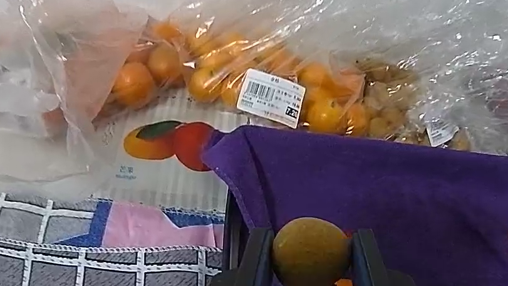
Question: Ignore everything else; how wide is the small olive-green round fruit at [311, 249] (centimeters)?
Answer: 2.4 cm

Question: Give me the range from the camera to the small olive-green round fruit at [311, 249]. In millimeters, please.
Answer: 112 mm

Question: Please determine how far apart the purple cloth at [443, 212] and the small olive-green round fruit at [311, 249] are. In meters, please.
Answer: 0.230 m

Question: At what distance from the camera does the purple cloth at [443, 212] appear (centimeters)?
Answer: 31.1 cm

